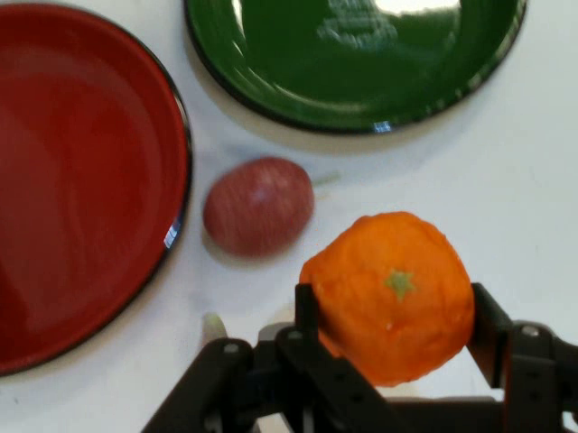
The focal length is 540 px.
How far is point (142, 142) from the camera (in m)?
0.36
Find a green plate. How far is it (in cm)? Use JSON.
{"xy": [362, 81], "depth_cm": 37.6}
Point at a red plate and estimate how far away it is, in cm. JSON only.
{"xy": [72, 181], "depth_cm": 36.1}
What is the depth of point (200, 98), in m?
0.38
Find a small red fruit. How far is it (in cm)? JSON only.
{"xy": [258, 206], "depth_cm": 31.0}
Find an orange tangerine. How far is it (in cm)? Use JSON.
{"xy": [390, 292], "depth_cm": 15.5}
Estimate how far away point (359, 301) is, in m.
0.16
